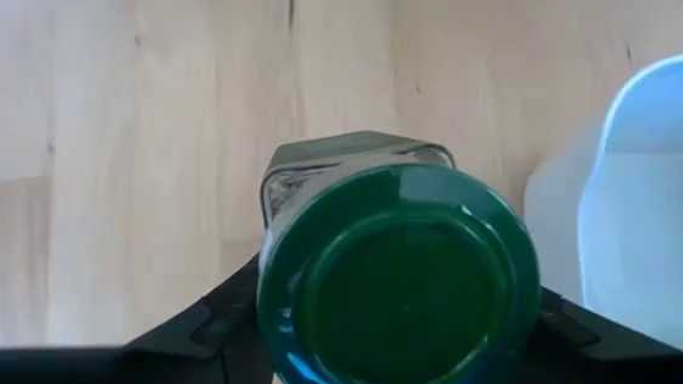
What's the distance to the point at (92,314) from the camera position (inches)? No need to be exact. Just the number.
8
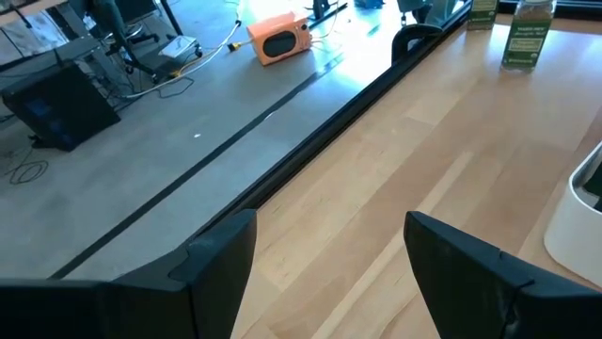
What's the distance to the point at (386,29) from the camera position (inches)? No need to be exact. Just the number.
99
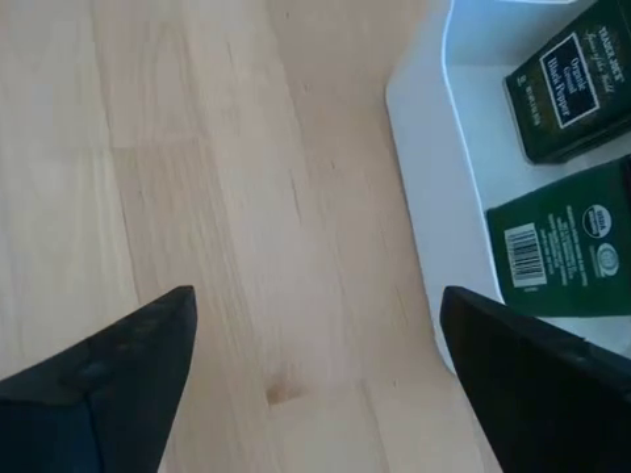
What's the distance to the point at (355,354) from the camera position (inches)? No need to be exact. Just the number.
8
